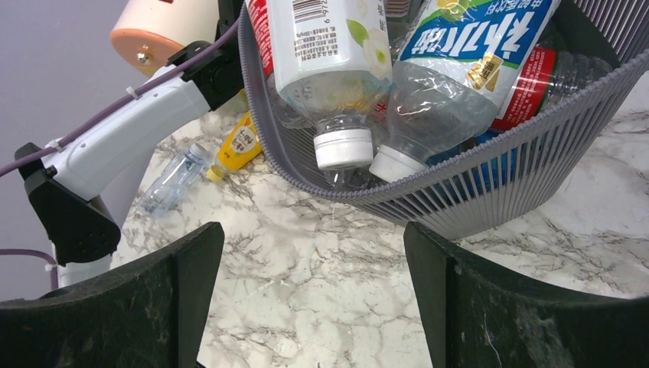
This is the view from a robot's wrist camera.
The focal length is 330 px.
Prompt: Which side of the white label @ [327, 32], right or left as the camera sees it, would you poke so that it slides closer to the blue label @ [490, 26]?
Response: left

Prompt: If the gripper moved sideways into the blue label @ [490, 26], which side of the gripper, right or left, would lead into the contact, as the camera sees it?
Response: right

